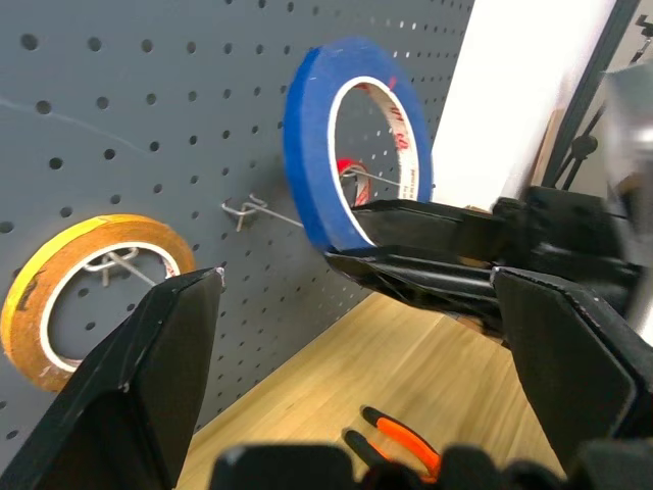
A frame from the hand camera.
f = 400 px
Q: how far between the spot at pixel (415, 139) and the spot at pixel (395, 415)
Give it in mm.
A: 308
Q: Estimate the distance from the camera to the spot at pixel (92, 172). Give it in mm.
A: 189
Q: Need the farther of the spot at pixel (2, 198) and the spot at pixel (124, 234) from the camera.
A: spot at pixel (124, 234)
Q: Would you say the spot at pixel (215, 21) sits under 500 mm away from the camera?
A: Yes
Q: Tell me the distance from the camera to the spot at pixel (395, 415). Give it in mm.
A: 413
